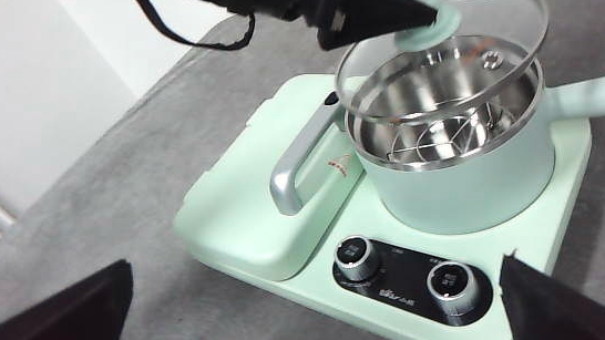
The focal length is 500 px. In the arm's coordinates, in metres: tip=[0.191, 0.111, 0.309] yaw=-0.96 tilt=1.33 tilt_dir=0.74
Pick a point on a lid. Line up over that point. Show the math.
Lid: pixel (391, 81)
Going straight down, the gripper lands: below the picture
Error right in the picture ~ 0.012 m
Error up in the picture ~ 0.281 m
Picture right, in the arm's axes = (cos(yaw), sin(yaw)) = (cos(-0.96), sin(-0.96)) = (0.574, -0.819)
Picture up, in the arm's axes = (-sin(yaw), cos(yaw)) = (0.819, 0.574)
Move = error right * picture right + error up * picture up = 0.012 * (0.574, -0.819) + 0.281 * (0.819, 0.574) = (0.237, 0.151) m
Target = tip + move = (0.191, 0.111) + (0.237, 0.151) = (0.428, 0.262) m
Length of the move = sqrt(0.237**2 + 0.151**2) = 0.281 m
Lined up before the move (within 0.02 m)? 0.281 >= 0.02, so no
